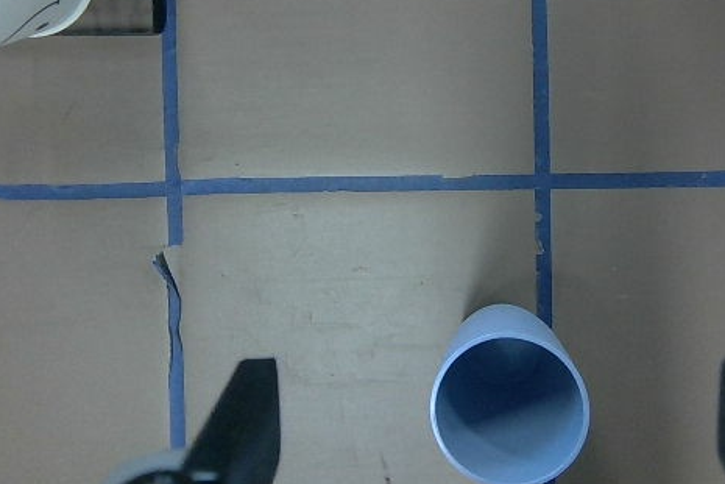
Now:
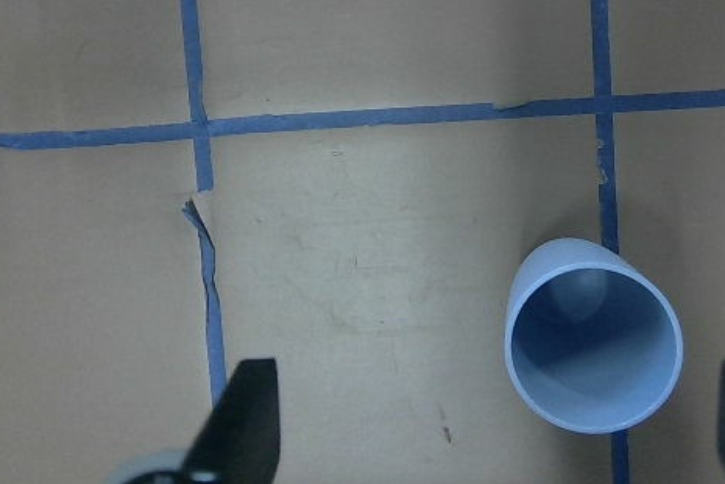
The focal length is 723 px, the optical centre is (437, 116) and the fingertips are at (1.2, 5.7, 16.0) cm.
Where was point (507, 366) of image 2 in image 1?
[431, 423]
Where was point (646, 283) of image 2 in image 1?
[559, 352]
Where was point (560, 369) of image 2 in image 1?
[486, 427]
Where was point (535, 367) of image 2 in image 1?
[463, 425]
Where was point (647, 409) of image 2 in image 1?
[556, 470]
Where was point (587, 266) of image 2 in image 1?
[507, 334]
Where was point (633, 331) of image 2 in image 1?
[550, 396]
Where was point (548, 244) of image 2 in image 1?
[483, 309]
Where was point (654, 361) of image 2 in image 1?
[566, 425]
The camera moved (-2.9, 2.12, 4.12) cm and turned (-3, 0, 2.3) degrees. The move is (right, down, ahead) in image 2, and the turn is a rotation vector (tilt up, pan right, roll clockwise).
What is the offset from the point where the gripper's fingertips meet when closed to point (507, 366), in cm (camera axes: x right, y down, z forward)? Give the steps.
In image 1: (431, 423)
Lens distortion: small
With the camera's turn undone = (431, 423) rotated by (3, 0, -2.3) degrees = (442, 379)
Disparity in x = 442 − 507 = -65 px
Pixels from centre = 442 − 437 = 5 px
Depth = (focal length × move right − pixels from centre × move ahead) ÷ disparity = (723 × (-2.9) − 5 × 4.12) ÷ (-65) = (-2096.7 − 20.6) ÷ (-65) = -2117.3 ÷ (-65) = 32.6 cm
Right of the camera = (x − centre x) × depth ÷ focal length = (507 − 437) × 32.6 ÷ 723 = 3.2 cm
Down from the camera = (y − centre y) × depth ÷ focal length = (366 − 116) × 32.6 ÷ 723 = 11.3 cm
Offset = (right, down, depth) − fingertips = (3.2, 11.3, 32.6) − (1.2, 5.7, 16.0) = (2.0, 5.6, 16.6) cm
Between the fingers? no
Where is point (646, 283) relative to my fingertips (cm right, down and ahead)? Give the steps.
In image 1: (559, 352)
Lens distortion: small
With the camera's turn undone = (559, 352) rotated by (3, 0, -2.3) degrees = (566, 306)
Disparity in x = 566 − 646 = -80 px
Pixels from centre = 566 − 437 = 129 px
Depth = (focal length × move right − pixels from centre × move ahead) ÷ disparity = (723 × (-2.9) − 129 × 4.12) ÷ (-80) = (-2096.7 − 531.48) ÷ (-80) = -2628.18 ÷ (-80) = 32.9 cm
Right of the camera = (x − centre x) × depth ÷ focal length = (646 − 437) × 32.9 ÷ 723 = 9.5 cm
Down from the camera = (y − centre y) × depth ÷ focal length = (283 − 116) × 32.9 ÷ 723 = 7.6 cm
Offset = (right, down, depth) − fingertips = (9.5, 7.6, 32.9) − (1.2, 5.7, 16.0) = (8.3, 1.9, 16.9) cm
Between the fingers? no
